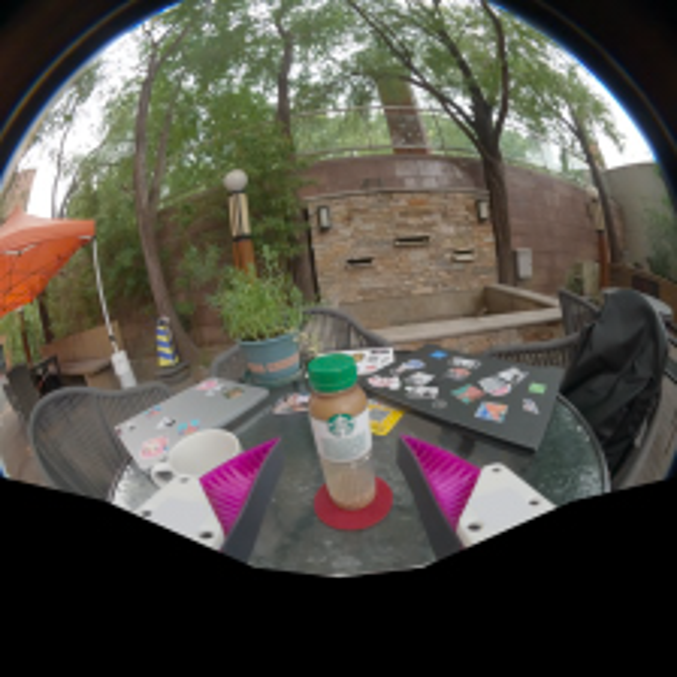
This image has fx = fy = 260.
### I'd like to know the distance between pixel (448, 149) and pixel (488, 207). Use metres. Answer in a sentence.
They're about 1.04 metres apart.

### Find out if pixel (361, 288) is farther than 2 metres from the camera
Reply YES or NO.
YES.

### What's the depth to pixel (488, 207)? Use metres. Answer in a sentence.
That's 3.08 metres.

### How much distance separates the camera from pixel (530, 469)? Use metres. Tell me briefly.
Roughly 0.23 metres from the viewpoint.

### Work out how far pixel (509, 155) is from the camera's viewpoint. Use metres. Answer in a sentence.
It's 2.85 metres away.

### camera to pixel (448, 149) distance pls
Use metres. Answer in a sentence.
It's roughly 2.88 metres from the lens.

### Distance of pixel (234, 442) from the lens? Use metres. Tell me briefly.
Approximately 0.26 metres.

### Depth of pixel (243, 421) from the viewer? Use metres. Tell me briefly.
Around 0.46 metres.

